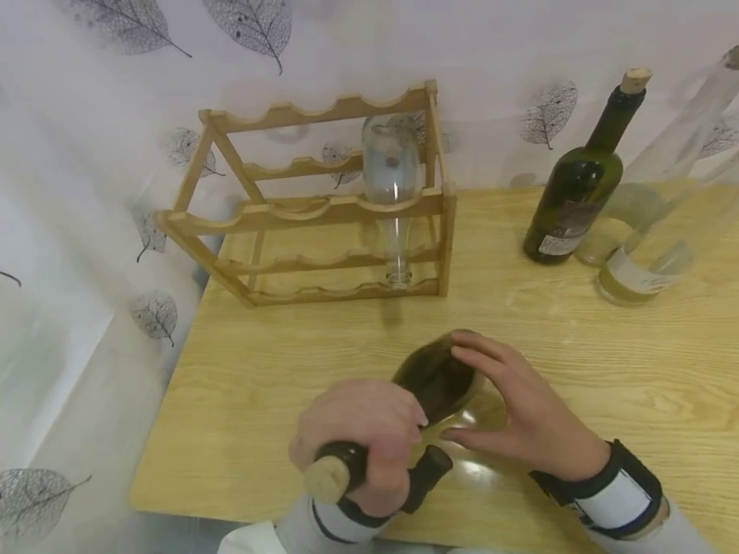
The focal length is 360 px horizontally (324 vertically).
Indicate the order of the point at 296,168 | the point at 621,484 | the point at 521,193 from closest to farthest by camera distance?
the point at 621,484
the point at 296,168
the point at 521,193

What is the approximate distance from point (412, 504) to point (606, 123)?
437mm

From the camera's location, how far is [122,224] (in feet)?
1.608

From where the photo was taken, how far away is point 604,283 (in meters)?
0.517

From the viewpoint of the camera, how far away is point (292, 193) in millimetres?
928

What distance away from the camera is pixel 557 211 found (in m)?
0.480

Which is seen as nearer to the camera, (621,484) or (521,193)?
(621,484)

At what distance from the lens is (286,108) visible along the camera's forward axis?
0.501 metres

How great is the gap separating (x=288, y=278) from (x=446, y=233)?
336 mm

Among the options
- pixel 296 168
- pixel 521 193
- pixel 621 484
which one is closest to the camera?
pixel 621 484

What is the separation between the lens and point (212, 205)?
69.6 centimetres

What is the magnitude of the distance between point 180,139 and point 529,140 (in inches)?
22.03

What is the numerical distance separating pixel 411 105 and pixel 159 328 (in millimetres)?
520

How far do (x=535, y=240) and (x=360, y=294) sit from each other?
0.283 metres

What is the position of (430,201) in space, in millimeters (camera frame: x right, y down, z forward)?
(63, -87, 377)

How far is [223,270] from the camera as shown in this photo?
19.60 inches

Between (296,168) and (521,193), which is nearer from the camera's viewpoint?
(296,168)

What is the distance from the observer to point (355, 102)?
49.7cm

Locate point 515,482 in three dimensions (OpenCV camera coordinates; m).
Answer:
(0.171, 0.268, 0.429)

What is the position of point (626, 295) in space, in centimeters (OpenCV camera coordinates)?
(34.3, 2.7, 49.0)

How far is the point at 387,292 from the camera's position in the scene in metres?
0.568

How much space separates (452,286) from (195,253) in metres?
0.378
